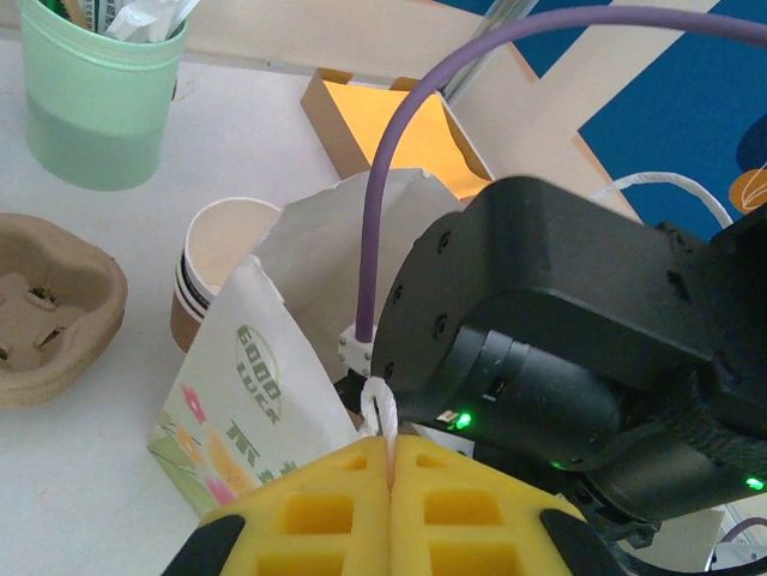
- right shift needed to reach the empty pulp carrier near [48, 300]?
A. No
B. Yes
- A.
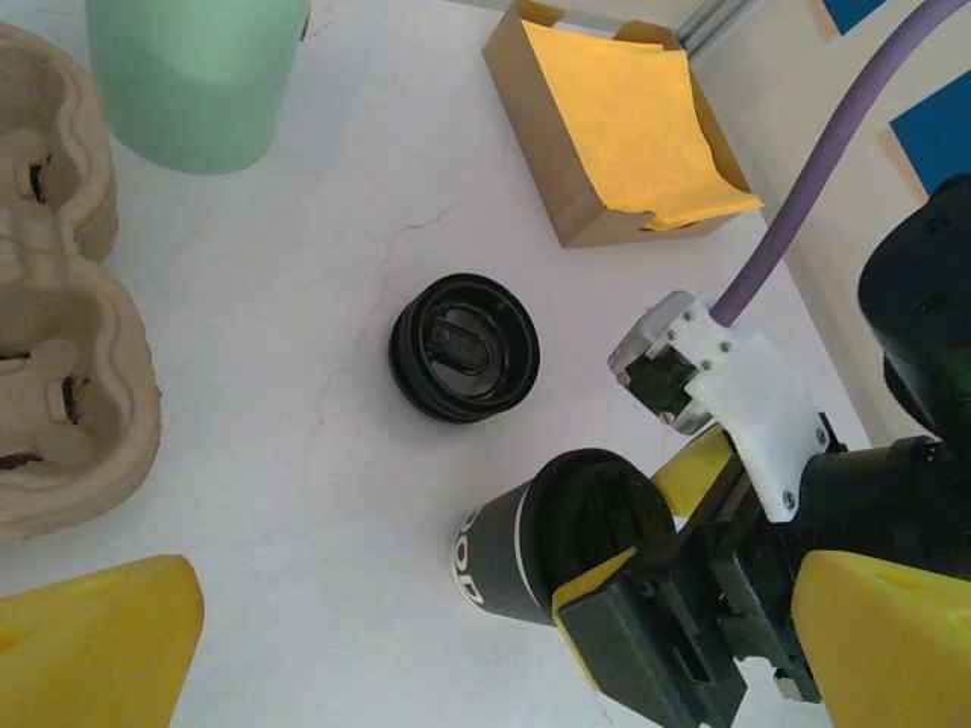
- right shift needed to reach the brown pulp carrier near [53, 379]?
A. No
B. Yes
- A.
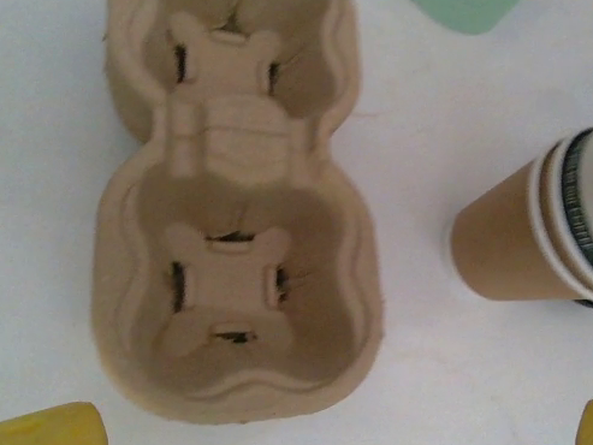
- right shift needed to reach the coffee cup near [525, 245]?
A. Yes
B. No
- A.
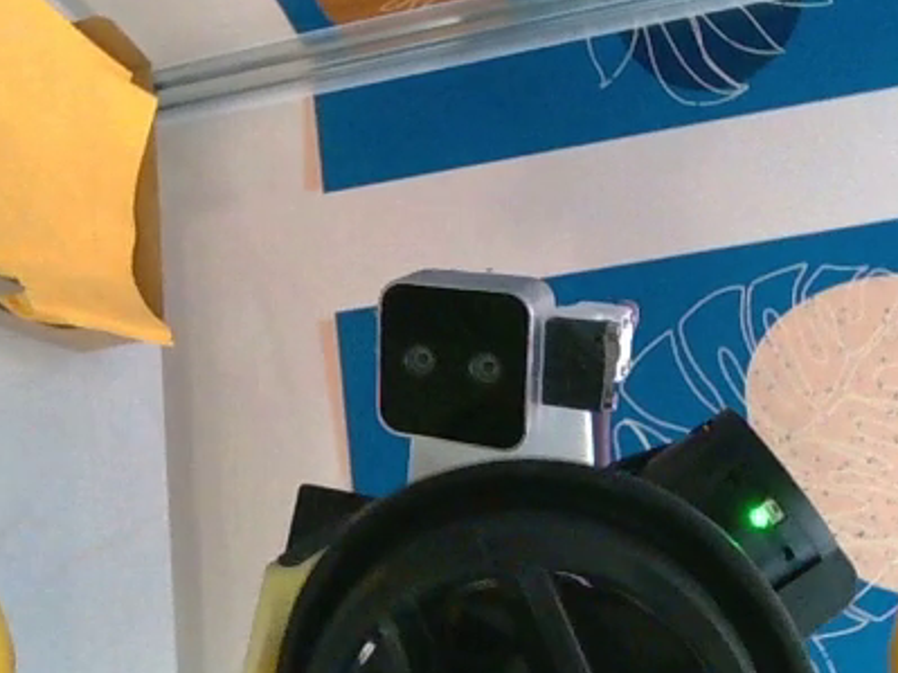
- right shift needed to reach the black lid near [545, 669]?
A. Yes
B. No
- A.
